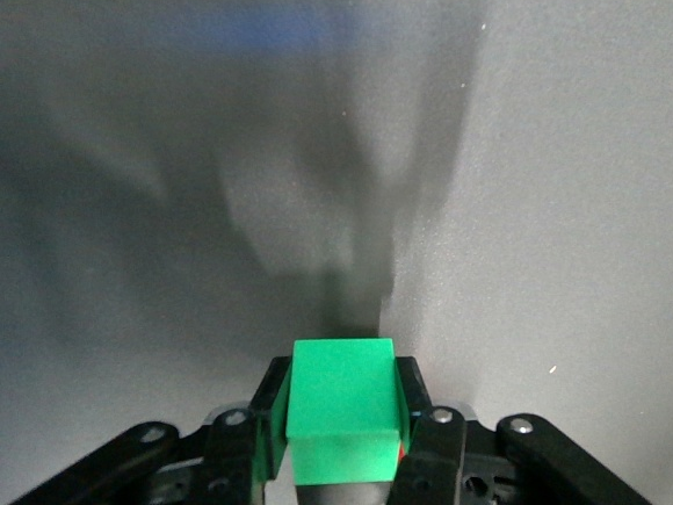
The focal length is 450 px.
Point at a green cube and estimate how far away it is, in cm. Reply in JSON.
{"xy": [344, 411], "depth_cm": 13.8}
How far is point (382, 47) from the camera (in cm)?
11.5
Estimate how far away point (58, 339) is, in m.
0.161
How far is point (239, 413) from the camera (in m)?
0.120
